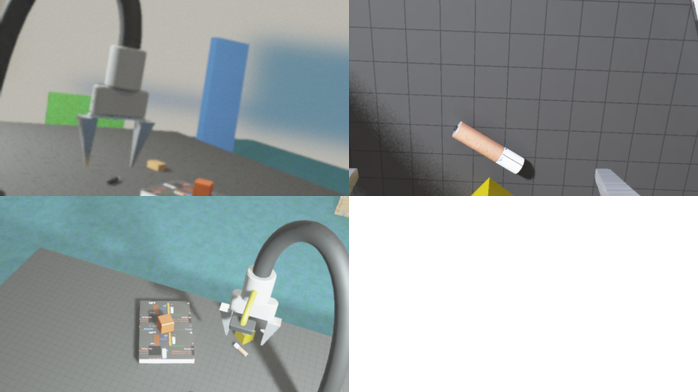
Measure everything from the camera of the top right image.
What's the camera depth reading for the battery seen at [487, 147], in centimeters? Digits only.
21.0

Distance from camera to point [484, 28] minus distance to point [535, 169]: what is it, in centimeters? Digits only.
-3.1

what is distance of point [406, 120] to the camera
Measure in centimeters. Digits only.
21.3

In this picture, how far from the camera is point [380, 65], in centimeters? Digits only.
20.1

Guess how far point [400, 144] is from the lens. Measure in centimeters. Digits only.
21.9

